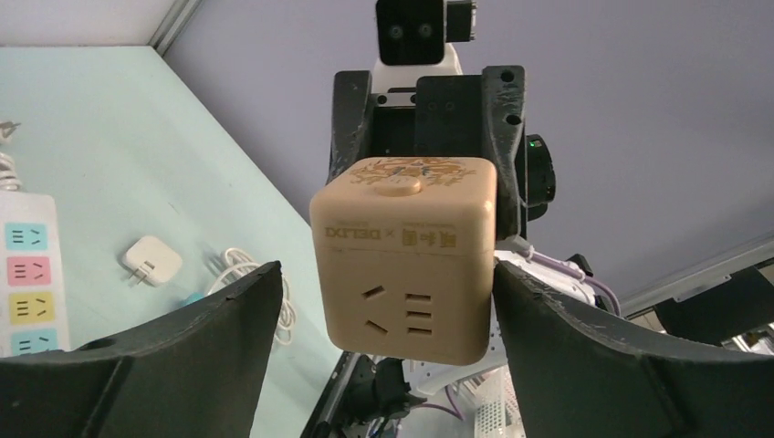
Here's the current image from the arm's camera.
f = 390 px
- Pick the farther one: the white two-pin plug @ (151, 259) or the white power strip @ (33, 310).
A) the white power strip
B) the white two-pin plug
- B) the white two-pin plug
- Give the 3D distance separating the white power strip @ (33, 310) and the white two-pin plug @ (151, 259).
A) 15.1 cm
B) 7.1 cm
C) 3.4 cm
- A) 15.1 cm
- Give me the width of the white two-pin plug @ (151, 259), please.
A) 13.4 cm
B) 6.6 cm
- B) 6.6 cm
